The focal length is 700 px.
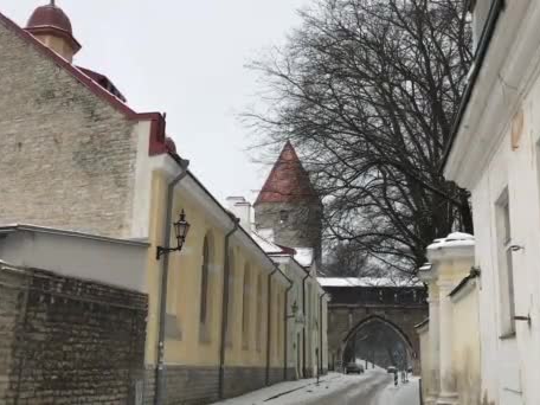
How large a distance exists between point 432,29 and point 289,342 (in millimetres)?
20122

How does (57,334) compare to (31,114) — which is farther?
(31,114)

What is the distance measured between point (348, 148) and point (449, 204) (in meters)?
3.07

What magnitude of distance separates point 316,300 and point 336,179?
3076 cm

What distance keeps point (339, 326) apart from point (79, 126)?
4789 centimetres

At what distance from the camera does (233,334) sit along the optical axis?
2219 cm

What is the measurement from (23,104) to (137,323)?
6178mm

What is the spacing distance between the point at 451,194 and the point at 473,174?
885 centimetres

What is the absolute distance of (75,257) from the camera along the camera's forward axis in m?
11.5

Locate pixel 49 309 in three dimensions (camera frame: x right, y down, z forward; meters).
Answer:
(-3.28, 1.59, 10.28)

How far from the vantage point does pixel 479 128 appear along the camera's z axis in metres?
7.30

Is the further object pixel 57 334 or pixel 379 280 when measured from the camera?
pixel 379 280

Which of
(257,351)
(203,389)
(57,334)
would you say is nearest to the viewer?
(57,334)

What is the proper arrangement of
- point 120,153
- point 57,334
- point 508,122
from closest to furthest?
point 508,122, point 57,334, point 120,153

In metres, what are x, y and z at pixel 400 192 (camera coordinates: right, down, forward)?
(3.64, -0.28, 19.66)

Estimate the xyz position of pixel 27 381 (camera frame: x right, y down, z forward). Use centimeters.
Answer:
(-339, 251, 967)

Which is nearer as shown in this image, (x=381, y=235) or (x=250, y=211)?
(x=381, y=235)

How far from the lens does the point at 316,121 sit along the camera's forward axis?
18641mm

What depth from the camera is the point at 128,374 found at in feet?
41.4

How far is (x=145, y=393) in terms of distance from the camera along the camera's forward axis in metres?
13.4

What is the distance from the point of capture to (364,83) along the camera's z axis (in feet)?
61.3

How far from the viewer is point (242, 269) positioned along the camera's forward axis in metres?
23.2

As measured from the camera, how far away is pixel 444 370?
12.8 metres
